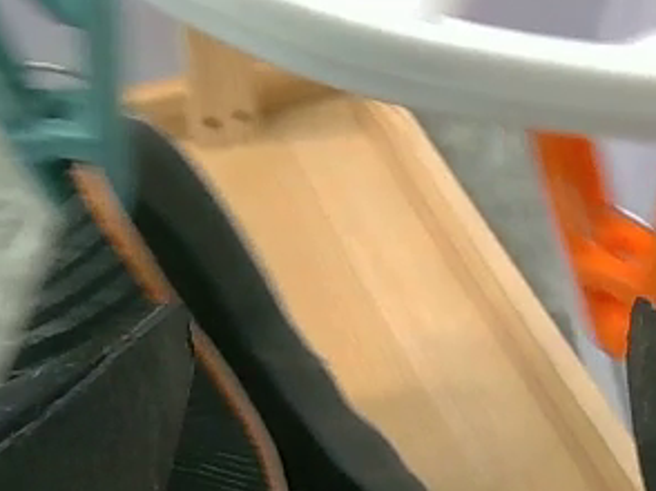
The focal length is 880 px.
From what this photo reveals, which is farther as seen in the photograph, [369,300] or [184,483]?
[369,300]

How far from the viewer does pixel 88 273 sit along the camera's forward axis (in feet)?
0.544

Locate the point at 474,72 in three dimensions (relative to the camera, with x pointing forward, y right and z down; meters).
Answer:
(0.112, 0.019, -0.023)

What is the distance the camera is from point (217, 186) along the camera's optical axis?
64.6 cm

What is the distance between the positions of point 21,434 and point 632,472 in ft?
1.444

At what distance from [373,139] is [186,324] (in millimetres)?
529

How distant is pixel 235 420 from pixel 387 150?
46.0 cm

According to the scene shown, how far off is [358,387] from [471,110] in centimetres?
44.4

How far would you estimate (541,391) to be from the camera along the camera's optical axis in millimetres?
535

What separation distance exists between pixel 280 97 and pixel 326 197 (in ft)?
0.316

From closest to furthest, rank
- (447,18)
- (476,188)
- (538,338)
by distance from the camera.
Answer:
1. (447,18)
2. (538,338)
3. (476,188)

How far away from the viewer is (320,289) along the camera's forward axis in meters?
0.593

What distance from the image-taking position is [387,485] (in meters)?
0.347

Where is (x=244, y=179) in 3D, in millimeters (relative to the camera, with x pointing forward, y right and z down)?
(648, -59, -48)

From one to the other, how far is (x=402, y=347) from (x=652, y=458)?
0.443 m

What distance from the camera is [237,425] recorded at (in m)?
0.214

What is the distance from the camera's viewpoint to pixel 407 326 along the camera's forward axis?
1.885 ft

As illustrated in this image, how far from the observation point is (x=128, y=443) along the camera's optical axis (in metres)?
0.125

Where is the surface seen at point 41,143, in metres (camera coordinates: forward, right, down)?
(0.160, -0.050, -0.018)

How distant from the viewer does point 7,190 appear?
25.40 inches

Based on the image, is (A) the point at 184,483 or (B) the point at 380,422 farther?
(B) the point at 380,422

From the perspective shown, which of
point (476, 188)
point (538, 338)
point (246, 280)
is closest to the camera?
point (246, 280)

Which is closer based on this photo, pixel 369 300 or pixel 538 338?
pixel 538 338
